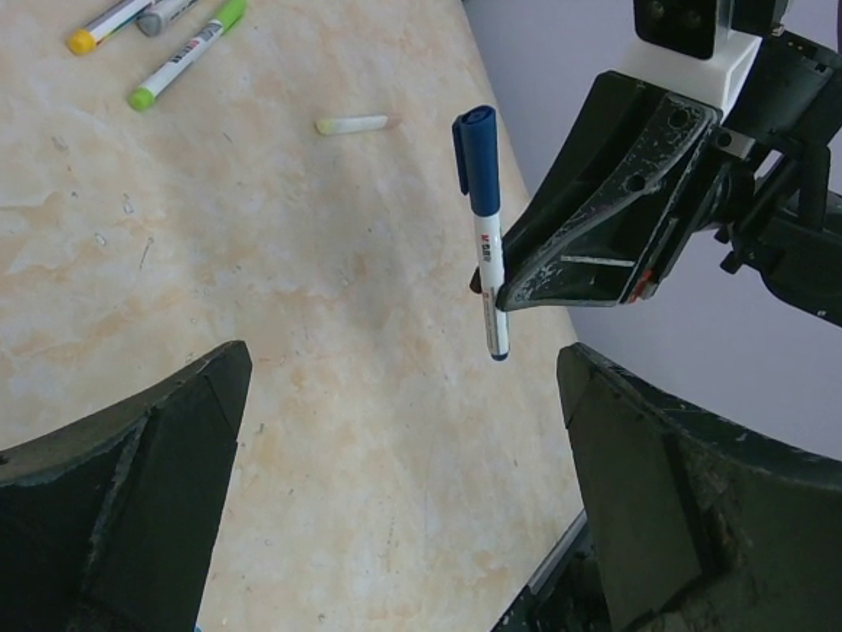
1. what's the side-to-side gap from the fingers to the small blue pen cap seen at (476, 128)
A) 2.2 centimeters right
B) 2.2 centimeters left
A) 2.2 centimeters right
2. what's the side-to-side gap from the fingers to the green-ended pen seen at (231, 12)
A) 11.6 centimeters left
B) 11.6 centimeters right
A) 11.6 centimeters left
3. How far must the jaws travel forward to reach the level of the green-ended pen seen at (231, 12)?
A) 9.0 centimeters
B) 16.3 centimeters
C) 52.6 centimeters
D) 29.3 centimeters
D) 29.3 centimeters
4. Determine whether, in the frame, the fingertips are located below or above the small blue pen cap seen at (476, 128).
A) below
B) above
A) below
